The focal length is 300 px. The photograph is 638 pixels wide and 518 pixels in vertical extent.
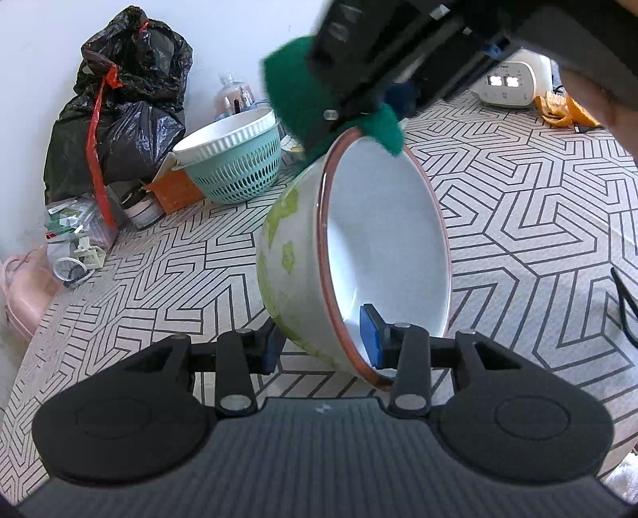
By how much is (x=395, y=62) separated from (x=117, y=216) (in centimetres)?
54.0

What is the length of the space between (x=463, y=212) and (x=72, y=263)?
1.759 feet

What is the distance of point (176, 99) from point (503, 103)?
21.90 inches

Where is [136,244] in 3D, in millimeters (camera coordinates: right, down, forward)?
(-298, -4, 412)

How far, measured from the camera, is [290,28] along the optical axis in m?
0.483

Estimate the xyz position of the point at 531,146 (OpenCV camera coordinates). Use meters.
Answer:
(0.250, -0.120, 0.277)

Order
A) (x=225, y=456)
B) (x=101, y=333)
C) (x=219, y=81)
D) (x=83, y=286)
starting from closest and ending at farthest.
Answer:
(x=225, y=456) → (x=101, y=333) → (x=83, y=286) → (x=219, y=81)

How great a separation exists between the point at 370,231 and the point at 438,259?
40 millimetres

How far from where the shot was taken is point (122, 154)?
14.60 inches

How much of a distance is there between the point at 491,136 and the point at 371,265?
0.301 metres

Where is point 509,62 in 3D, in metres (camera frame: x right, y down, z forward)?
(0.284, -0.280, 0.320)

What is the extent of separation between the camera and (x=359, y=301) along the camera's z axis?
0.159m

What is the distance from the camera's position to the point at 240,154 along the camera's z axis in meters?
0.314

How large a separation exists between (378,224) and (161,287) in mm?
242

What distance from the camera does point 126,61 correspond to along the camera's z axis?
0.366 metres

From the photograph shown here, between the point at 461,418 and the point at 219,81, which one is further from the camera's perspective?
the point at 219,81

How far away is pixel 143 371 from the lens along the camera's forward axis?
0.071 meters

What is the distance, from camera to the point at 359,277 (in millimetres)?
160

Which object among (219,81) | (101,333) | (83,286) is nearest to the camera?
(101,333)

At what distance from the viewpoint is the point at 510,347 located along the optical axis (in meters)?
0.126

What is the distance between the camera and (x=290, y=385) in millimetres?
154

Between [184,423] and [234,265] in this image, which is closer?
[184,423]

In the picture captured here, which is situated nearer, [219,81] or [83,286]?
[83,286]
